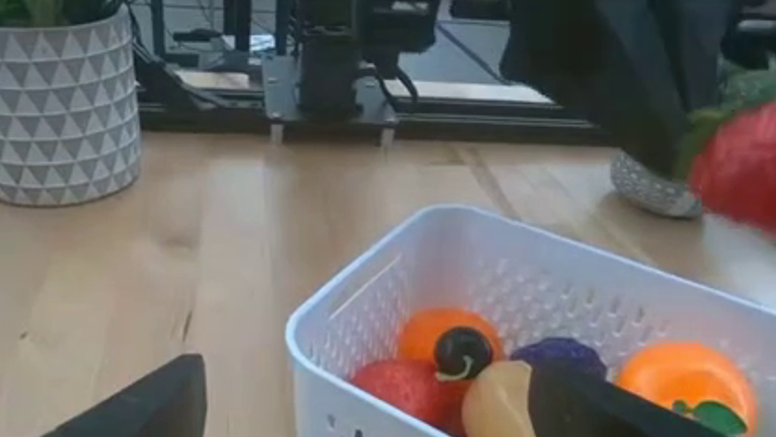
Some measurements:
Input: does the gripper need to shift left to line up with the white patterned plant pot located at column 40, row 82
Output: yes
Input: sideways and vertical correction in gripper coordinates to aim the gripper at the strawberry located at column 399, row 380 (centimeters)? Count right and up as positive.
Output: [2.7, -7.3]
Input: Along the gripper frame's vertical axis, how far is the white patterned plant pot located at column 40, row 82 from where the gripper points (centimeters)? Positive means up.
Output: 4.6
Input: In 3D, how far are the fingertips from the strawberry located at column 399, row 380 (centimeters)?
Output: 15.8
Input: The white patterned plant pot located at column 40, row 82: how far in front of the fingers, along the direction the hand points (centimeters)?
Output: 32.0
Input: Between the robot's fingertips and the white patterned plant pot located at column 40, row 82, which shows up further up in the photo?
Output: the white patterned plant pot located at column 40, row 82
